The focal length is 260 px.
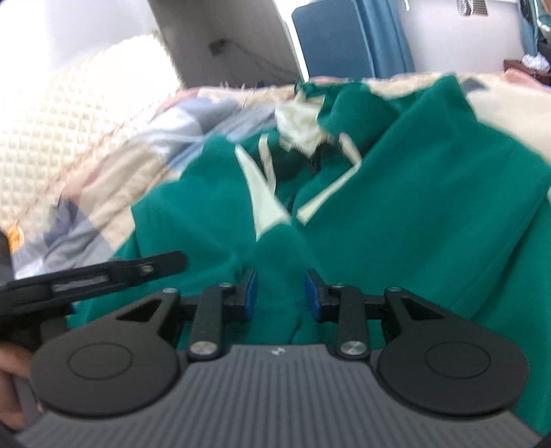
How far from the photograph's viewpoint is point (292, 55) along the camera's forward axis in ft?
4.021

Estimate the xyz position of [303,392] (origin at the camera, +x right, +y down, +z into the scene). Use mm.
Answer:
(4, 36, 43)

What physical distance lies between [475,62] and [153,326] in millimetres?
2463

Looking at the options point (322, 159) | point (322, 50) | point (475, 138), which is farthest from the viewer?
point (322, 50)

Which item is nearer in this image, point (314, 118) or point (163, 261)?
point (163, 261)

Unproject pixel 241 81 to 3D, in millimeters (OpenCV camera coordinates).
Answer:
(-248, -826, 1415)

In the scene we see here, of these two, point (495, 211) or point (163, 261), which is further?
point (163, 261)

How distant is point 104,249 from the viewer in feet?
1.325

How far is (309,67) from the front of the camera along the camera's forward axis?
49.01 inches

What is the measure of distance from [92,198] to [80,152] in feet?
1.320

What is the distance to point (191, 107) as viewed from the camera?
2.190ft

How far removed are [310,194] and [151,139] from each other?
498 millimetres

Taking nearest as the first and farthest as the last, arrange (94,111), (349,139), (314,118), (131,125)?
(349,139) < (314,118) < (94,111) < (131,125)

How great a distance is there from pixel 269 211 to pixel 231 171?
0.123 metres

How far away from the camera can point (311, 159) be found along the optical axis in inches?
14.06

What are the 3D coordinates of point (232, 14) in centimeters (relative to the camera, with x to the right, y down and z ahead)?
(-28.3, -116.2, 112.3)

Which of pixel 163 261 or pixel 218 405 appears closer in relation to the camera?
pixel 218 405

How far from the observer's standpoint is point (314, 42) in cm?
113.3

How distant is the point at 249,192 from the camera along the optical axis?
307 mm

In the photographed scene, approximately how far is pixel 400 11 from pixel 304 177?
6.804ft

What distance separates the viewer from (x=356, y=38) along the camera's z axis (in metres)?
1.019

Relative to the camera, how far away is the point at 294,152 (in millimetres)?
359

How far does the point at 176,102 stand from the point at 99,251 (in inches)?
24.69
